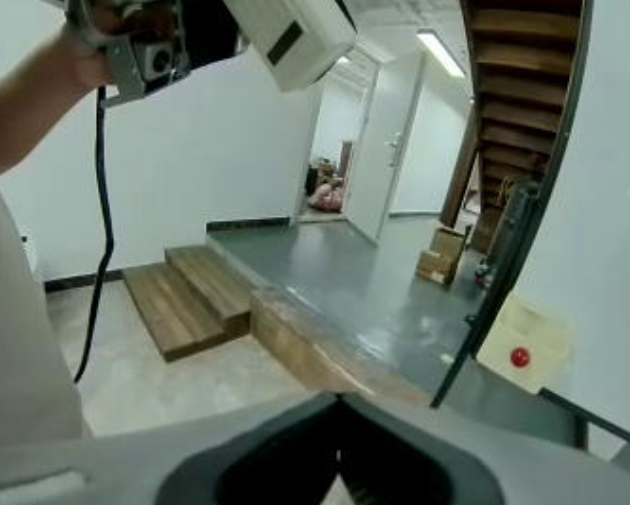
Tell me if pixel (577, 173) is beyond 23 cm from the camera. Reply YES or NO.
YES.
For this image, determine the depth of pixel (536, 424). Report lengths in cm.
Around 90 cm.
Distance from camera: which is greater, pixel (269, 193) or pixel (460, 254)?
Pixel (269, 193).
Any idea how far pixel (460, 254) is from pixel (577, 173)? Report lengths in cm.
Around 201 cm.
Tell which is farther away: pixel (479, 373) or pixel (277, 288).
Pixel (277, 288).
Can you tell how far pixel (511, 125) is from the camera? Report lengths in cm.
Around 208 cm.
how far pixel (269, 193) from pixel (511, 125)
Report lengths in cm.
Around 230 cm.
